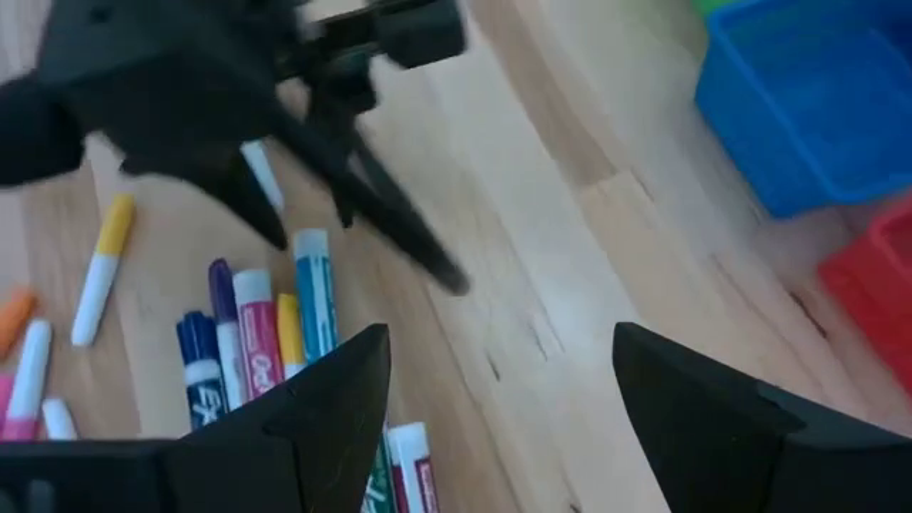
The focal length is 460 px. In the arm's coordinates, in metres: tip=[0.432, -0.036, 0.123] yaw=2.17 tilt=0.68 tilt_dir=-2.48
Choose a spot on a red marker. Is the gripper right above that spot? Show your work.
Red marker: at (251, 280)
Where the gripper would land: (492, 378)
Error right in the picture ≈ -0.126 m
Error up in the picture ≈ 0.049 m
Picture right, in the arm's axes = (cos(yaw), sin(yaw)) = (cos(2.17), sin(2.17)) = (-0.564, 0.826)
Picture up, in the arm's axes = (-sin(yaw), cos(yaw)) = (-0.826, -0.564)
Move = error right * picture right + error up * picture up = -0.126 * (-0.564, 0.826) + 0.049 * (-0.826, -0.564) = (0.031, -0.132) m
Target = tip + move = (0.432, -0.036) + (0.031, -0.132) = (0.463, -0.168) m
Distance to move = sqrt(0.031^2 + (-0.132)^2) = 0.136 m
Lined up (within 0.02 m)? 0.136 >= 0.02, so no
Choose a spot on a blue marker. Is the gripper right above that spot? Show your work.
Blue marker: at (204, 382)
Where the gripper would land: (492, 378)
Error right in the picture ≈ -0.143 m
Error up in the picture ≈ -0.004 m
Picture right, in the arm's axes = (cos(yaw), sin(yaw)) = (cos(2.17), sin(2.17)) = (-0.564, 0.826)
Picture up, in the arm's axes = (-sin(yaw), cos(yaw)) = (-0.826, -0.564)
Move = error right * picture right + error up * picture up = -0.143 * (-0.564, 0.826) + (-0.004) * (-0.826, -0.564) = (0.084, -0.116) m
Target = tip + move = (0.432, -0.036) + (0.084, -0.116) = (0.516, -0.152) m
Distance to move = sqrt(0.084^2 + (-0.116)^2) = 0.143 m
Lined up (within 0.02 m)? 0.143 >= 0.02, so no
